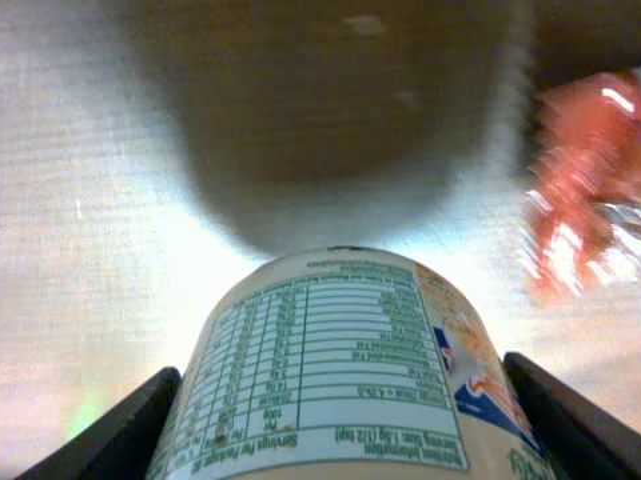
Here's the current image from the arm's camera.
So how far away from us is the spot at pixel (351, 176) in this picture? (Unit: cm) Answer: Maybe 9.9 centimetres.
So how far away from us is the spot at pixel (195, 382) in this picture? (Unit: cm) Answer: Maybe 7.4 centimetres.
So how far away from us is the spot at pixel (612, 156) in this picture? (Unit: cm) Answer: Maybe 7.5 centimetres.
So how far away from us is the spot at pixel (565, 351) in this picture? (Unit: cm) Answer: Maybe 16.8 centimetres.
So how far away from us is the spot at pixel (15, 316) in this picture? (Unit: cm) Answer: Maybe 14.0 centimetres.
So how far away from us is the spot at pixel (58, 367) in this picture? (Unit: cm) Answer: Maybe 16.6 centimetres.
